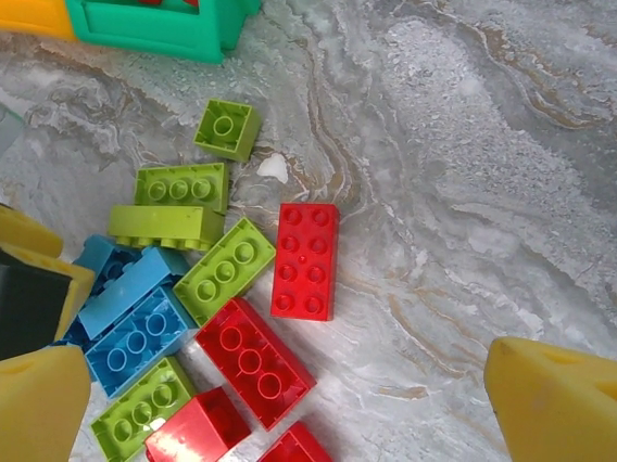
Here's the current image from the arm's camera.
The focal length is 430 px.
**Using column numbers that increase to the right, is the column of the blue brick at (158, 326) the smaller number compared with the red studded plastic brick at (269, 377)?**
Yes

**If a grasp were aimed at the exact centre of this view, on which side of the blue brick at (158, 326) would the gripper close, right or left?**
Right

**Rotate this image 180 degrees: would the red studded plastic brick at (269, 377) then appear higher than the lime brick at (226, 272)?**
Yes

